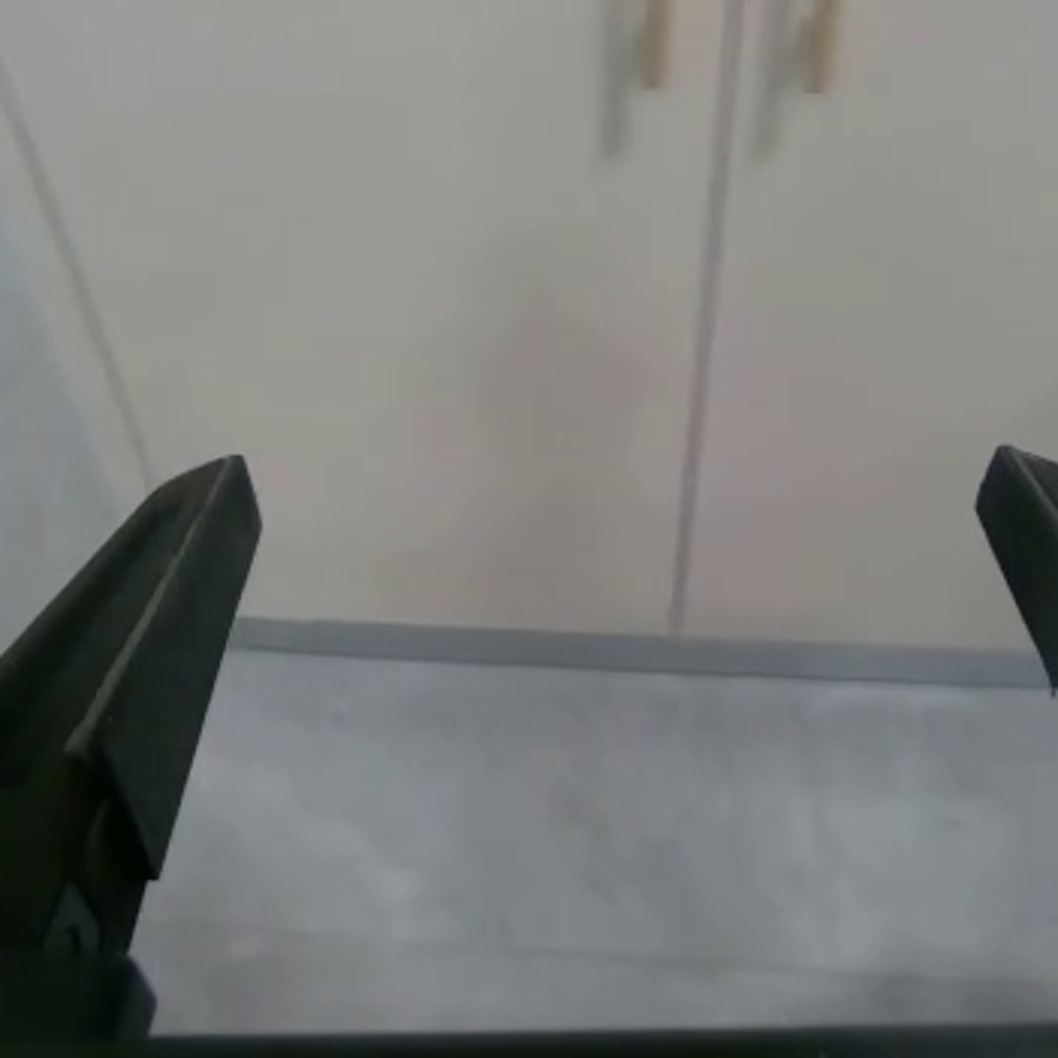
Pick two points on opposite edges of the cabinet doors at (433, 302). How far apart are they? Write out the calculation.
True size ≈ 38.3 cm
Edges: (100, 302), (697, 302)
Apparent size = 697 - 100 = 597 px
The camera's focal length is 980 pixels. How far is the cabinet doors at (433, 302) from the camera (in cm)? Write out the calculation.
Depth = focal length × true size / apparent size = 980 × 38.3 / 597 = 62.9 cm
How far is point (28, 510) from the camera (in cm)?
64.2
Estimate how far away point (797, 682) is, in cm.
89.5
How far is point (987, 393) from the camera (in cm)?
63.9
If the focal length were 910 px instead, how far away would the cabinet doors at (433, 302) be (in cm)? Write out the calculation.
Depth = focal length × true size / apparent size = 910 × 38.3 / 597 = 58.4 cm
